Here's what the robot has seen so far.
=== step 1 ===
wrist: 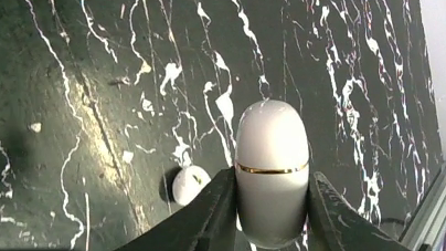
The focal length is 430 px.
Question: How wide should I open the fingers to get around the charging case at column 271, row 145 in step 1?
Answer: about 2.1 cm

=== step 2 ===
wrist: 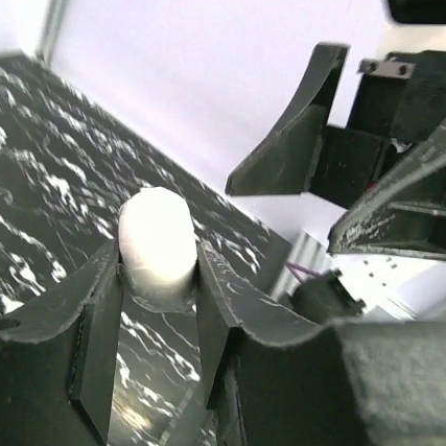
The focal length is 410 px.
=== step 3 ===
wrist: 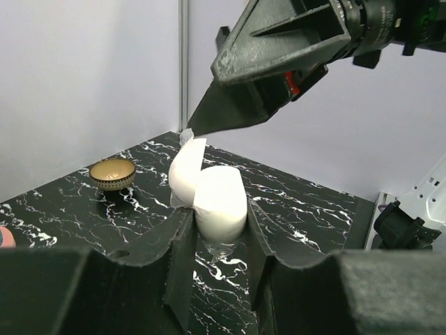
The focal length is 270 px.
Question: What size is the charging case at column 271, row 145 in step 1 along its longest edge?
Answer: about 4.6 cm

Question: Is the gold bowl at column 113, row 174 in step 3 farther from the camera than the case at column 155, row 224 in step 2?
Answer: yes

